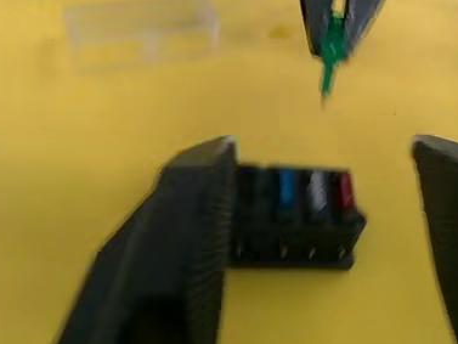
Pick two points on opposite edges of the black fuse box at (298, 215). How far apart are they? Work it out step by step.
Actual span ≈ 4.5 cm
Edge pixels: (296, 268), (300, 169)
Span in pixels = √((300 − 296)² + (268 − 169)²) = 99 px
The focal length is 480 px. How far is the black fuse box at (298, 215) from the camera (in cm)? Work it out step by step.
Distance = focal length × actual span / span in pixels = 480 × 4.5 / 99 = 21.8 cm
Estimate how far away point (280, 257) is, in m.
0.218
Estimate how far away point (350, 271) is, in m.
0.232
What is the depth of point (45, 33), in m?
0.304
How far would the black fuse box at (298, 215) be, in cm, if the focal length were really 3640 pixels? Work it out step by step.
Distance = focal length × actual span / span in pixels = 3640 × 4.5 / 99 = 165.5 cm
